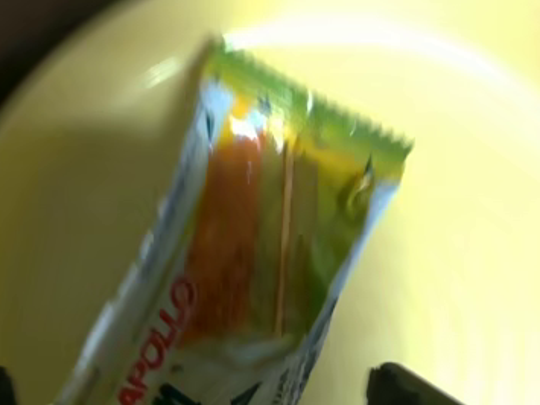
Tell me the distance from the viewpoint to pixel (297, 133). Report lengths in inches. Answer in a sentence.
Pixel (297, 133) sits 4.9 in from the camera.

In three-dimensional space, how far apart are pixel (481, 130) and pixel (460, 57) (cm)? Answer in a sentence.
The vector from pixel (481, 130) to pixel (460, 57) has a length of 1.9 cm.

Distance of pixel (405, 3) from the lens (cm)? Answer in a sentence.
From the viewpoint of this photo, pixel (405, 3) is 12.3 cm away.

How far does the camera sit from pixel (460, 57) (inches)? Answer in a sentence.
In camera coordinates, pixel (460, 57) has a depth of 5.0 in.

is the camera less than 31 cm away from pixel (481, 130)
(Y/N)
Y.

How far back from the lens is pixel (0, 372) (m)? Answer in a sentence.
The camera sees pixel (0, 372) at a depth of 0.081 m.

